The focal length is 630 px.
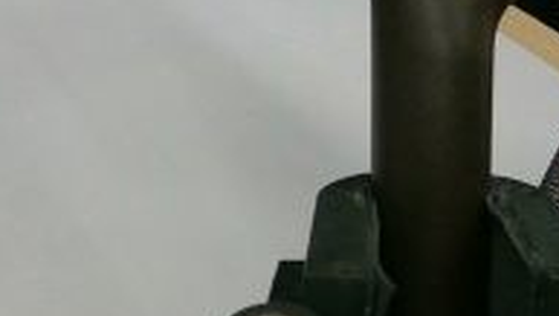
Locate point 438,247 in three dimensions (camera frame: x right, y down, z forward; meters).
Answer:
(0.021, 0.012, 0.080)

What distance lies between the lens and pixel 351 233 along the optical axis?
76 mm

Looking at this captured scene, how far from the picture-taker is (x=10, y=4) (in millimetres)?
398

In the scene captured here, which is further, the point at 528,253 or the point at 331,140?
the point at 331,140

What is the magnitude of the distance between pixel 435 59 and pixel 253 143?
0.253 metres

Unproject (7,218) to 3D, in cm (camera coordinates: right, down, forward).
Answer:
(-10.8, 2.5, 27.2)

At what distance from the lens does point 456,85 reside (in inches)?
3.00

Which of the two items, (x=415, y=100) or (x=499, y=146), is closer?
(x=415, y=100)

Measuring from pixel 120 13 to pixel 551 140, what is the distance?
0.274 metres

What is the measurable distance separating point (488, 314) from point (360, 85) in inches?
12.06

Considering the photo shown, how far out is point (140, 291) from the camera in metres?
0.249

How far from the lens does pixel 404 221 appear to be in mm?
81

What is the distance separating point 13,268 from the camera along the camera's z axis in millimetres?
252

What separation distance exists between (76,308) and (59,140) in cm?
9.9

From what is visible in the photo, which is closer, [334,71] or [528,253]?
[528,253]

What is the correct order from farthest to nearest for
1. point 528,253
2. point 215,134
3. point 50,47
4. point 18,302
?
point 50,47 → point 215,134 → point 18,302 → point 528,253

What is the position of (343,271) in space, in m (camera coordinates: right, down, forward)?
(0.007, 0.012, 0.068)

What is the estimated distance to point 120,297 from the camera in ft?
0.807

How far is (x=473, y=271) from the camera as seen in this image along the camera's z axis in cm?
8.2

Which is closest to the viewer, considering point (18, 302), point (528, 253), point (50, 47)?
point (528, 253)

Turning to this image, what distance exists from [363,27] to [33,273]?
0.274 metres

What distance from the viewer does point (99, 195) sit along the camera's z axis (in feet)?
0.940
